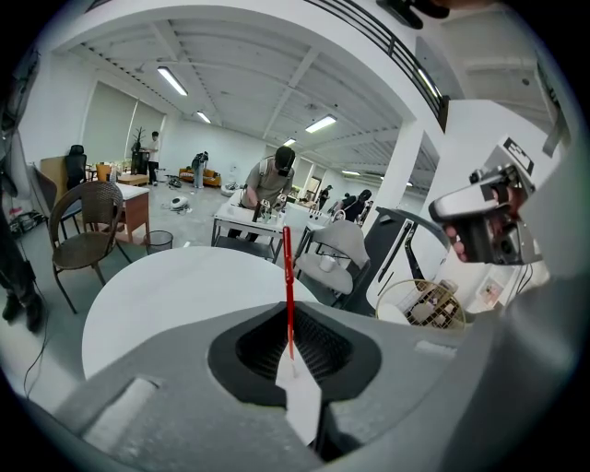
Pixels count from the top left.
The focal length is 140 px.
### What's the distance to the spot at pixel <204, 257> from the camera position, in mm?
Depth: 369 millimeters.

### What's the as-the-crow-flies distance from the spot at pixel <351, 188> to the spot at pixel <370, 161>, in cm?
I get 114.5 centimeters.

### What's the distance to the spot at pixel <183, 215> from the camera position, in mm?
2425 millimeters or so.

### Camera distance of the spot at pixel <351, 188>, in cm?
Its depth is about 474.6 centimeters.

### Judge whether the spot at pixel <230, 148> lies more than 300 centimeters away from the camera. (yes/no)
yes

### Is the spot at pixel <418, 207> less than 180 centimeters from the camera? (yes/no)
no

